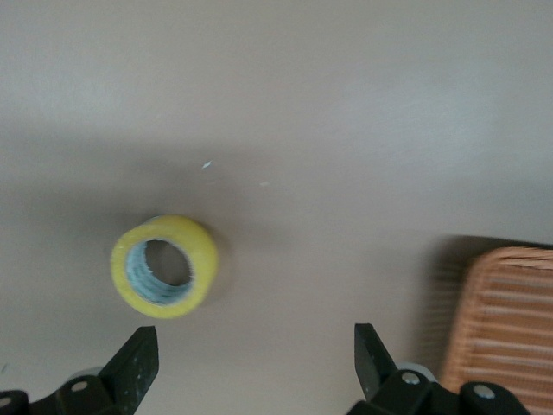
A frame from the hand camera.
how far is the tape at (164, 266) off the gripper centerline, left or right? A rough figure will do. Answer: 12 cm to the left
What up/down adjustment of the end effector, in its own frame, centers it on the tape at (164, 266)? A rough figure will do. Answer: 4 cm down
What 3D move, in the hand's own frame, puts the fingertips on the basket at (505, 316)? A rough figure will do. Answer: 28 cm to the right, then 9 cm down, then 22 cm forward
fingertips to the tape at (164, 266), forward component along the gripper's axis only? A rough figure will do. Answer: ~23 cm
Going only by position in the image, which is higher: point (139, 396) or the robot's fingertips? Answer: the robot's fingertips
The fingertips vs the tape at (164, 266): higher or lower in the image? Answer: lower
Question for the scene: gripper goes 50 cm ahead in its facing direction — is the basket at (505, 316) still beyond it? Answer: no
